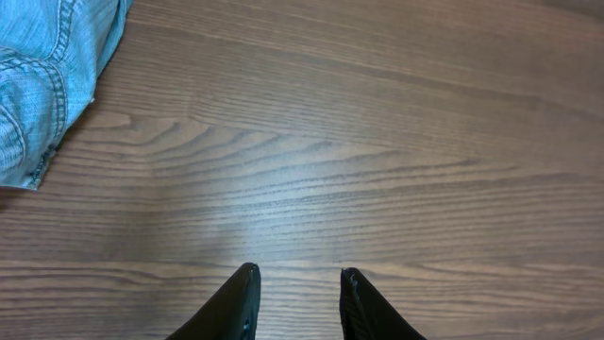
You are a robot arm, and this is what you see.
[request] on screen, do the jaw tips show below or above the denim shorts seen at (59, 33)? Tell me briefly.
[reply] The jaw tips appear below the denim shorts seen at (59, 33) in the picture.
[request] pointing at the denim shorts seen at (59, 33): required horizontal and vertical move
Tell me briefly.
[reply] Roughly 0.174 m to the left and 0.065 m up.
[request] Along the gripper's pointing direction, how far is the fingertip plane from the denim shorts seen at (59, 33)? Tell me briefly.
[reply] Estimated 0.167 m.
